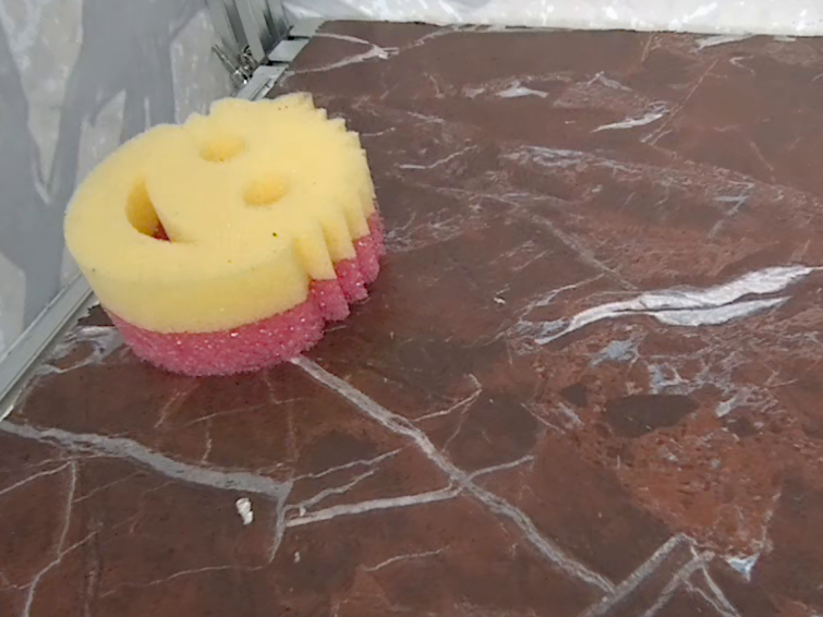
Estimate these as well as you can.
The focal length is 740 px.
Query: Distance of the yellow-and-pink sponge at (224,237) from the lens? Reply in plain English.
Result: From the lens, the yellow-and-pink sponge at (224,237) is about 23.2cm away.
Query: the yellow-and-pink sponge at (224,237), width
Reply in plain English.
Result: The span of the yellow-and-pink sponge at (224,237) from edge to edge is 9.4cm.
